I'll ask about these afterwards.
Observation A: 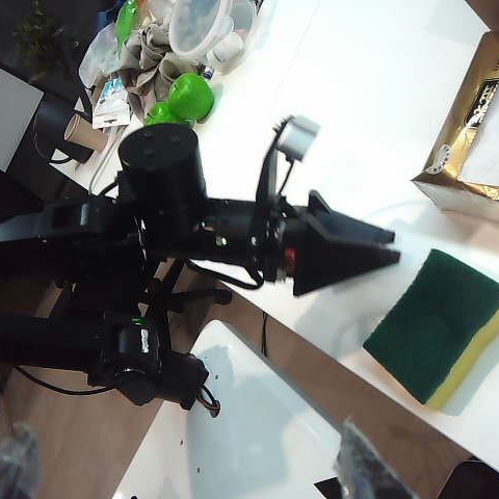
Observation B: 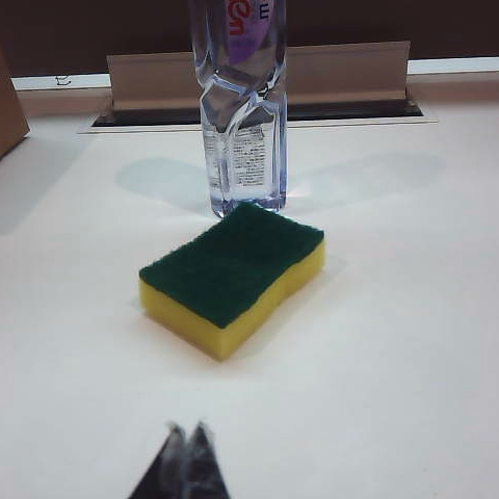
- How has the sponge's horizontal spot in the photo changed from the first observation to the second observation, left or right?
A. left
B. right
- A. left
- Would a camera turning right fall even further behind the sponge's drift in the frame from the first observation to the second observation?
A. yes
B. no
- A. yes
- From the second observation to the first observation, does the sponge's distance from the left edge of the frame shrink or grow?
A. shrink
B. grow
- B. grow
